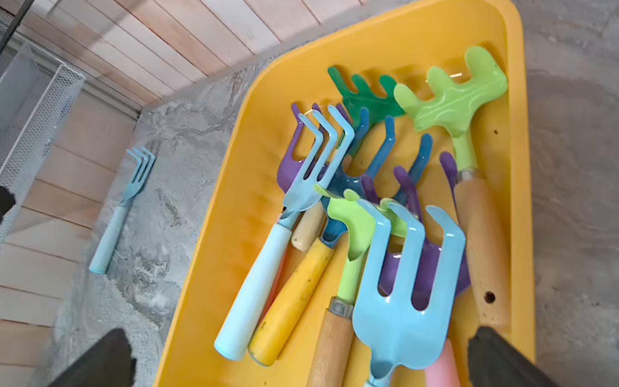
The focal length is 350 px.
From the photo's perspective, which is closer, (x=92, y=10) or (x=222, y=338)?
(x=222, y=338)

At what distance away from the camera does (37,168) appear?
62.6 centimetres

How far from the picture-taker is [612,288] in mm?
190

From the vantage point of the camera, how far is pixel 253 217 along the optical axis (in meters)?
0.34

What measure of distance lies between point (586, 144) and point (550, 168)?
0.02 metres

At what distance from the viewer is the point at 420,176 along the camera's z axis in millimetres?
274

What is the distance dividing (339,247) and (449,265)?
10.2 cm

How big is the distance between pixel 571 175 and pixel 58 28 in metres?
0.77

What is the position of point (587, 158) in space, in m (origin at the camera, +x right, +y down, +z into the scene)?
(0.166, -0.021, 0.213)

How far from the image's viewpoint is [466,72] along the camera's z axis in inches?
10.50

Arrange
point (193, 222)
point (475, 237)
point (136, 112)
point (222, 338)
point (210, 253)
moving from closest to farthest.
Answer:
point (475, 237), point (222, 338), point (210, 253), point (193, 222), point (136, 112)

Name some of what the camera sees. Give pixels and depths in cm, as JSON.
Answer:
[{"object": "blue-headed rake", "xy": [402, 317], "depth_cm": 22.5}]

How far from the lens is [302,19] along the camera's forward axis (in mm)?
479

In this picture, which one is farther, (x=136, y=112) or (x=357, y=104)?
(x=136, y=112)

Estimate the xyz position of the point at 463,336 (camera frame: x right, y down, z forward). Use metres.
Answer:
(0.089, 0.076, 0.218)

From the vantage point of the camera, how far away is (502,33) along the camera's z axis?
0.21 metres

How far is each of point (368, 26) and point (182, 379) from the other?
30.2 cm

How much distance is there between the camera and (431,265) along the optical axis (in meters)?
0.23
